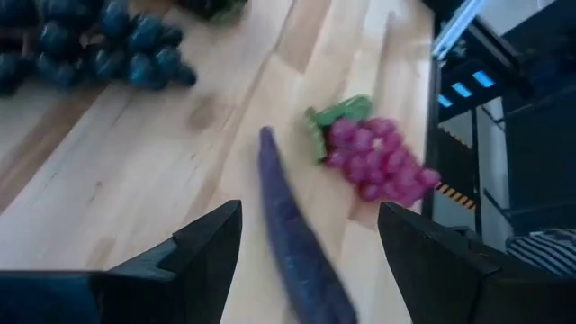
Give me the depth of the surface at column 57, row 21. Give it in cm. Use a full sentence. -> Seen from the camera, the surface at column 57, row 21 lies at a depth of 16 centimeters.
Distance of the surface at column 427, row 301 from camera < 15 centimeters? -> yes
Is the surface at column 401, row 96 located more distant from the camera compared to the surface at column 238, row 71? -> yes
What depth does the camera see the surface at column 370, row 224 at, in cm? Use a full sentence. -> The depth of the surface at column 370, row 224 is 28 centimeters.
Which one is more in the foreground, the surface at column 400, row 229 or the surface at column 480, row 140? Use a full sentence. -> Looking at the surface at column 400, row 229 and the surface at column 480, row 140, what sits nearer the lens is the surface at column 400, row 229.
